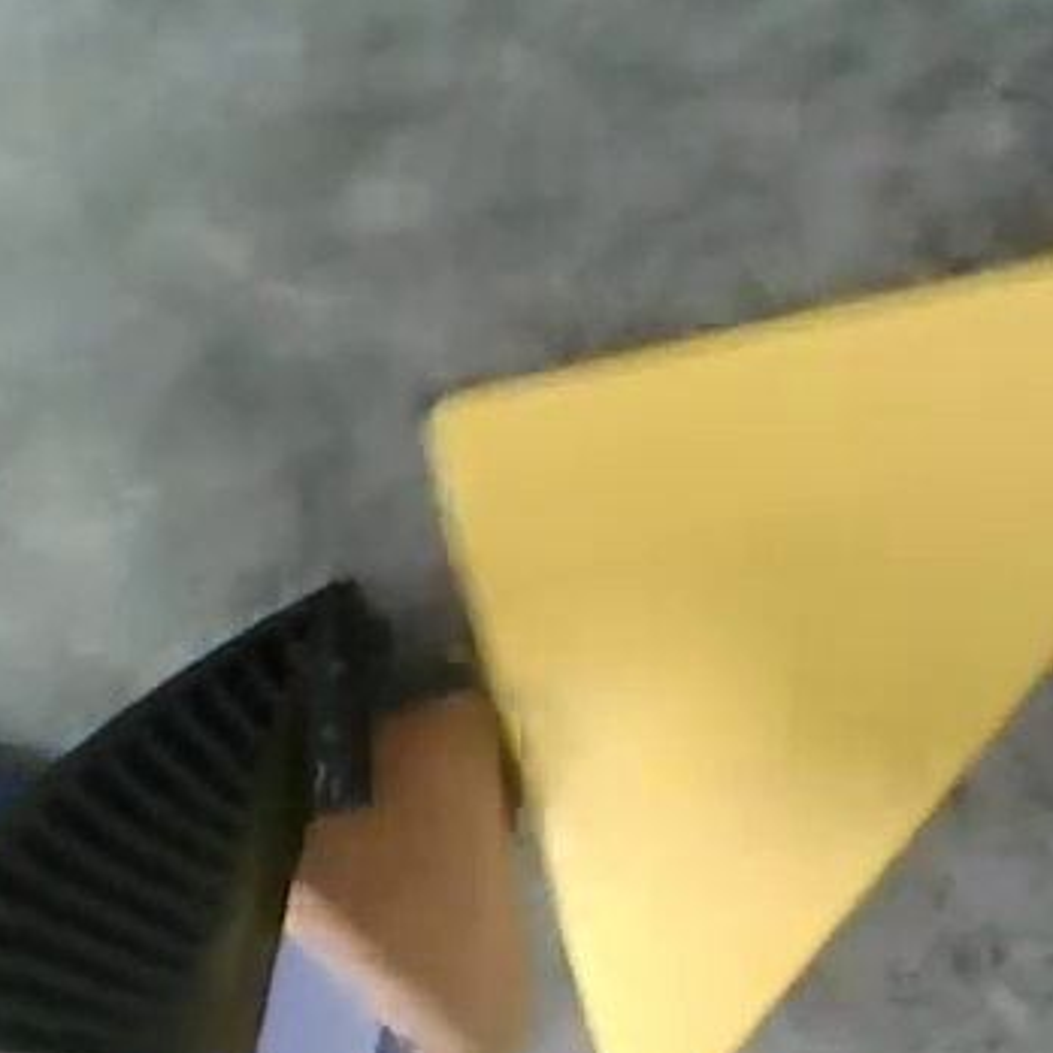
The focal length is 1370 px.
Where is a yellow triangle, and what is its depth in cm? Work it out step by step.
Position in the image: (842, 573)
Opposite edges: (631, 352), (1033, 683)
Size in the image = √((1033 - 631)² + (683 - 352)²) = 521 px
Actual size ≈ 4.2 cm
Distance from the camera = focal length · actual size / size in the image = 1370 · 4.2 / 521 = 11.0 cm
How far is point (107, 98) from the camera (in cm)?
11.0
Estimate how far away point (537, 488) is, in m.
0.112
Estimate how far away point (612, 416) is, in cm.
10.9
